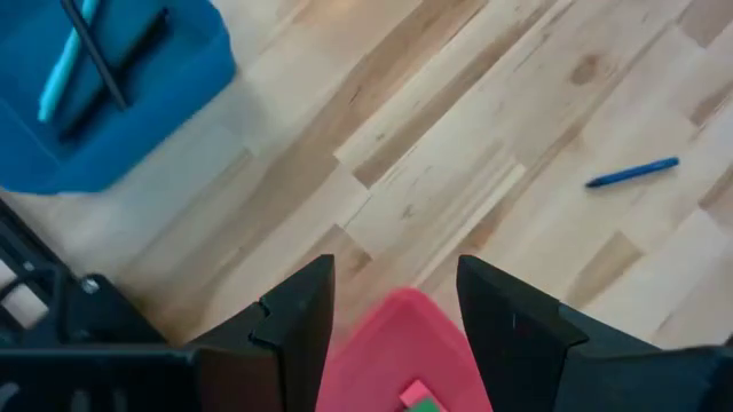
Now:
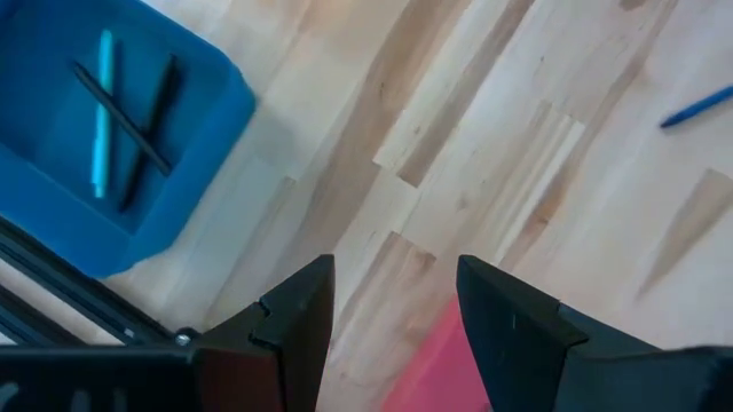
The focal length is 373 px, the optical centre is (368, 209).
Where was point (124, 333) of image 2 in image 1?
[22, 266]
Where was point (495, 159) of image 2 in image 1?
[444, 180]
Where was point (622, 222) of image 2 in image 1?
[542, 262]
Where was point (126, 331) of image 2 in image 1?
[26, 264]
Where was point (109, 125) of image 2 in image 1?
[76, 53]
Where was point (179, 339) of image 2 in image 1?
[87, 284]
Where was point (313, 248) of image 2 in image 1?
[254, 225]
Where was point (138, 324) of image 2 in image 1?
[44, 262]
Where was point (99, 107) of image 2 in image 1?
[72, 32]
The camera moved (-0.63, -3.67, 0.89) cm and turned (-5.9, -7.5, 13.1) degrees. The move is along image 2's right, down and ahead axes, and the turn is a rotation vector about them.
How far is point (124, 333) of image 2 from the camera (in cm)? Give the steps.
Match in image 1: (22, 266)
Lens distortion: small
With the camera's turn undone = (22, 266) rotated by (5.9, 7.5, -13.1) degrees = (123, 286)
Disparity in y = 286 - 333 = -47 px
Pixels from centre = 286 - 209 = 77 px
Depth = (focal length * move down - pixels from centre * move ahead) / disparity = (373 * (-3.67) - 77 * 0.89) / (-47) = (-1368.91 - 68.53) / (-47) = -1437.44 / (-47) = 30.6 cm
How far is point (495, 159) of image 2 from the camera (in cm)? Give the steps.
Match in image 1: (444, 180)
Lens distortion: small
With the camera's turn undone = (444, 180) rotated by (5.9, 7.5, -13.1) degrees = (484, 116)
Disparity in y = 116 - 159 = -43 px
Pixels from centre = 116 - 209 = -93 px
Depth = (focal length * move down - pixels from centre * move ahead) / disparity = (373 * (-3.67) - (-93) * 0.89) / (-43) = (-1368.91 - (-82.77)) / (-43) = -1286.14 / (-43) = 29.9 cm
